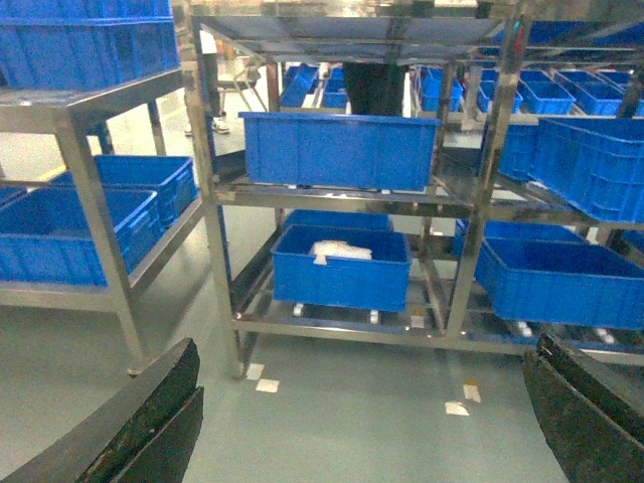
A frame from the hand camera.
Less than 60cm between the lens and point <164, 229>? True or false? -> false
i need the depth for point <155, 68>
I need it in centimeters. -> approx. 131.3cm
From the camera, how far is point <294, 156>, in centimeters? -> approx. 101.1cm
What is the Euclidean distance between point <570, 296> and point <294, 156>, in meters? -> approx. 0.891m
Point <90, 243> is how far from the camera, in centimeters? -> approx. 108.9cm
